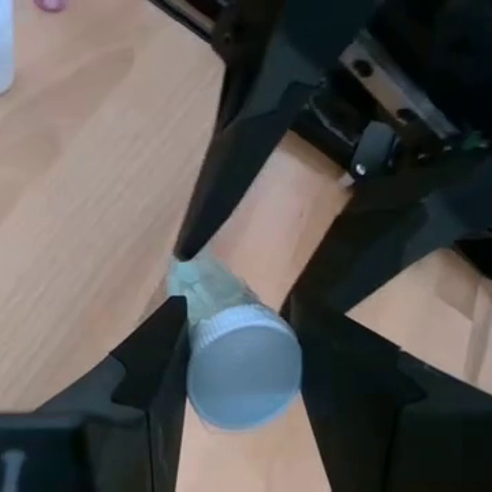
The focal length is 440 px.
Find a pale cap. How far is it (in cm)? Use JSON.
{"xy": [239, 362], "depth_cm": 9.2}
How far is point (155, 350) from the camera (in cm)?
7.6
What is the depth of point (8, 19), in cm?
22.9
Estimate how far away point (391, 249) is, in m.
0.118
